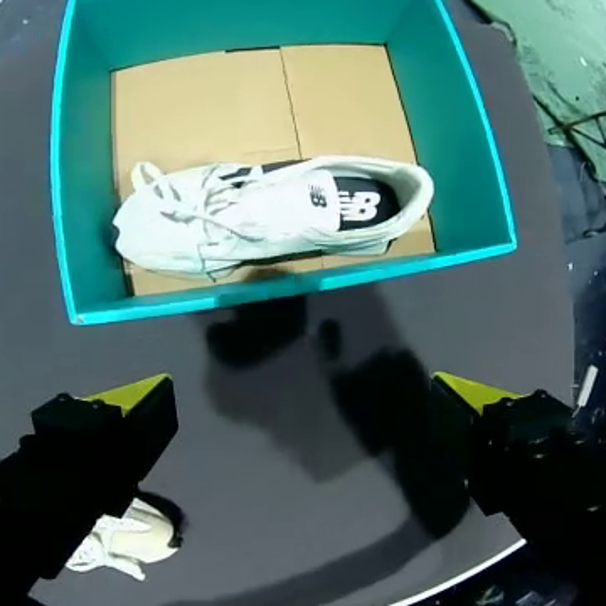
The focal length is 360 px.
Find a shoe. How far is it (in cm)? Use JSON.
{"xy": [196, 223], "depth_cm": 28.4}
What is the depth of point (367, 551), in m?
0.38
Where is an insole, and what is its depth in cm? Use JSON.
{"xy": [367, 201], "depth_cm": 34.5}
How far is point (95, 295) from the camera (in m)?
0.25
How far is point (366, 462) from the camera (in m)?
0.39
